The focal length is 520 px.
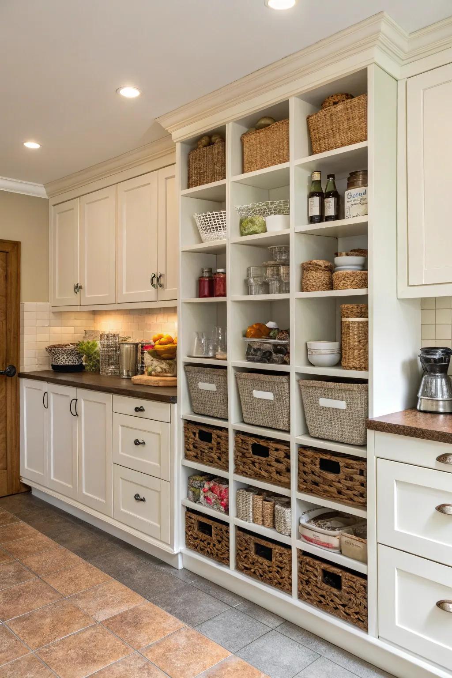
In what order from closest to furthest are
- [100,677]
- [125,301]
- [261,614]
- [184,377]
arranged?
1. [100,677]
2. [261,614]
3. [184,377]
4. [125,301]

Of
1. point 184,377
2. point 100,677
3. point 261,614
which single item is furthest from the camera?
point 184,377

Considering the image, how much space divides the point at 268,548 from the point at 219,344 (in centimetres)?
104

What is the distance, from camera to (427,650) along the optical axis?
1.90 meters

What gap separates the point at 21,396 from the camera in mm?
4223

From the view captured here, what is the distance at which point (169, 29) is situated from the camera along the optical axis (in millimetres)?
2059

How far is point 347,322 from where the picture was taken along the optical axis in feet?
7.04

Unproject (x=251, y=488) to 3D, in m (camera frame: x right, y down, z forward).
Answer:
(0.13, 0.76, 2.66)

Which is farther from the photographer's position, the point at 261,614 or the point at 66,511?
the point at 66,511

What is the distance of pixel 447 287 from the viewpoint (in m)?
2.09

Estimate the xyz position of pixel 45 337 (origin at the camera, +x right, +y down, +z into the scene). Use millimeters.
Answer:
(-1519, -17, 4410)

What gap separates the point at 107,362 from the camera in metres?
4.07

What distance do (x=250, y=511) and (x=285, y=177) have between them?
64.0 inches

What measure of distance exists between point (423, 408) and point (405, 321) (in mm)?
383

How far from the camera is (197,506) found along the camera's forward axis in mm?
2795

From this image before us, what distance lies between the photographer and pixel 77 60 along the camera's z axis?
2.30m

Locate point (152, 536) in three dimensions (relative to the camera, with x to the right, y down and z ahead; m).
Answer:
(-0.42, 1.13, 3.01)

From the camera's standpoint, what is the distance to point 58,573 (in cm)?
288

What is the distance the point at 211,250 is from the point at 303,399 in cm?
111

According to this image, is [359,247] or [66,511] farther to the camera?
[66,511]

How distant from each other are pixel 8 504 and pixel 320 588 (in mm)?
2742

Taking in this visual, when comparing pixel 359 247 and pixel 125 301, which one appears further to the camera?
pixel 125 301

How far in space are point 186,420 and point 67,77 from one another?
181 cm
